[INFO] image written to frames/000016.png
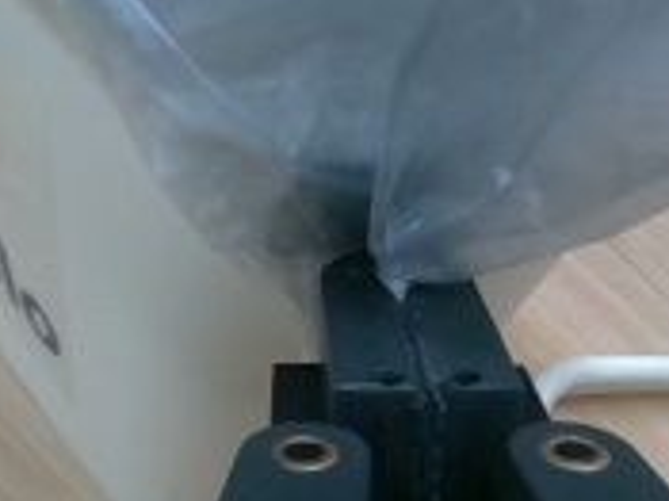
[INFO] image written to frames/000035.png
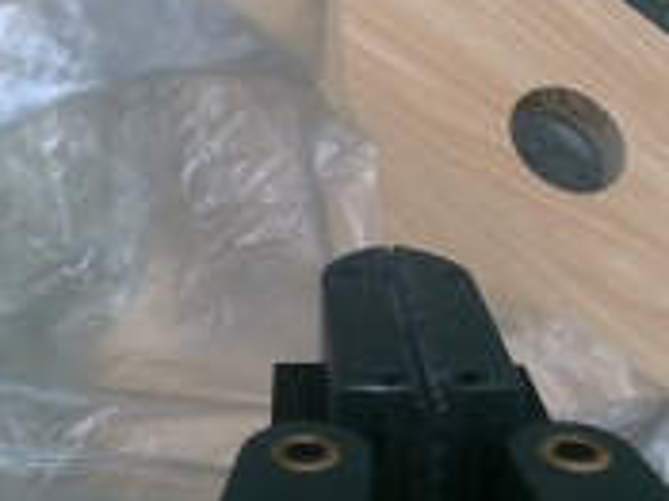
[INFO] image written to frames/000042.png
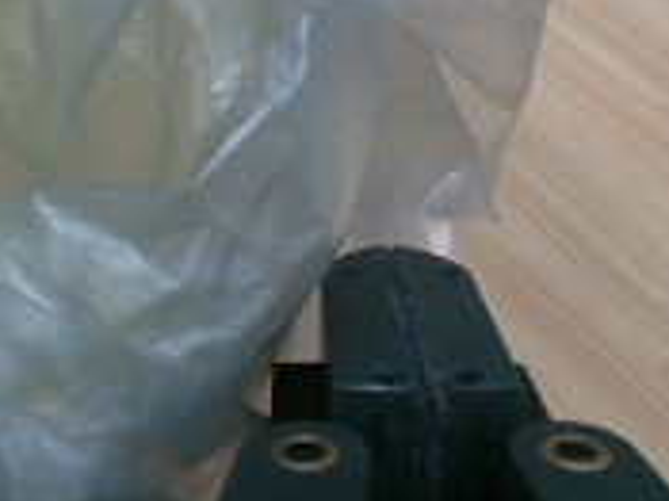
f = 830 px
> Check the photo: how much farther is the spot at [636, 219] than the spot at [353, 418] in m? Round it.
around 0.18 m
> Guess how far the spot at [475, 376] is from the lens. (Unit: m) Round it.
around 0.08 m
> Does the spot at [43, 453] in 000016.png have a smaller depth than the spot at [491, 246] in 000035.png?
yep
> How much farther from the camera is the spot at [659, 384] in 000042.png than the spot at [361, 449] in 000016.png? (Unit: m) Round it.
0.17 m
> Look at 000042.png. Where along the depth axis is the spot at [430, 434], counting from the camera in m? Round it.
around 0.08 m
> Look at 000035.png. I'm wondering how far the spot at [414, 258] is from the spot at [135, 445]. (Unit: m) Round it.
around 0.12 m
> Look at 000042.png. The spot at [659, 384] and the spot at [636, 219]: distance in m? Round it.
around 0.05 m
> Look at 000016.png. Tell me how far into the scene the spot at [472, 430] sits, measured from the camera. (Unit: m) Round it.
around 0.08 m
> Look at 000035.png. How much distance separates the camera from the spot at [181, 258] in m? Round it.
around 0.24 m
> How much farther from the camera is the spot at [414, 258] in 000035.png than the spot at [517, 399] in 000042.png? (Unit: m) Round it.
0.05 m
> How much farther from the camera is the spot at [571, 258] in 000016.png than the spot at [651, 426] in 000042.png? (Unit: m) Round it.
0.06 m
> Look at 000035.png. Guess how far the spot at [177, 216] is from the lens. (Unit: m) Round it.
around 0.25 m
